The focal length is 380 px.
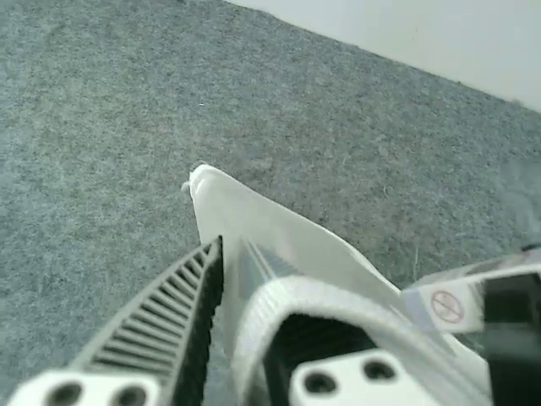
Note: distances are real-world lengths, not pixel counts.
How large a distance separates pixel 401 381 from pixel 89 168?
0.27 m

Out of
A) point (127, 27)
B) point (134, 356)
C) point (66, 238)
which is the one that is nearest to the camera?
point (134, 356)

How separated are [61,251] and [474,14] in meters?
0.41

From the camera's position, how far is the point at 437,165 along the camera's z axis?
33.5 centimetres

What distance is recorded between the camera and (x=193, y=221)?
27.8cm

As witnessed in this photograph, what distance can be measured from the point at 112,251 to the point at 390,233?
20.5cm

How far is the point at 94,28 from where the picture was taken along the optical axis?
350 mm

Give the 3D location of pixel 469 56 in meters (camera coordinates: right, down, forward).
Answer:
(0.204, -0.154, 0.390)

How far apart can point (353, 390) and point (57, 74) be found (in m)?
0.35

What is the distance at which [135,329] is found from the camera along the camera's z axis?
3.58 inches

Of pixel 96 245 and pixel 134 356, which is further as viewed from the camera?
pixel 96 245

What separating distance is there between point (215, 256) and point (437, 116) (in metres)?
0.31

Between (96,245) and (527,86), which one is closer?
(96,245)

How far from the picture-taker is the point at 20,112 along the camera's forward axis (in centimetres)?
29.9

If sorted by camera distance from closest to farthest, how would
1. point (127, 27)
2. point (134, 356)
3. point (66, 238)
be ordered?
point (134, 356) < point (66, 238) < point (127, 27)

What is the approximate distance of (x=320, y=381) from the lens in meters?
0.07

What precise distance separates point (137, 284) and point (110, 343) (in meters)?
0.18

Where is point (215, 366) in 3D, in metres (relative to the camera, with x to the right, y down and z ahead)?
(-0.034, 0.099, 0.239)

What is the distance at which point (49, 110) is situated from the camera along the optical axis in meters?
0.30

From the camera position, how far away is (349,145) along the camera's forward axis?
0.33m

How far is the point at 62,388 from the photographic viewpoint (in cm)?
6.9

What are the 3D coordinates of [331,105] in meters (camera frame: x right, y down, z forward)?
(0.057, -0.093, 0.350)
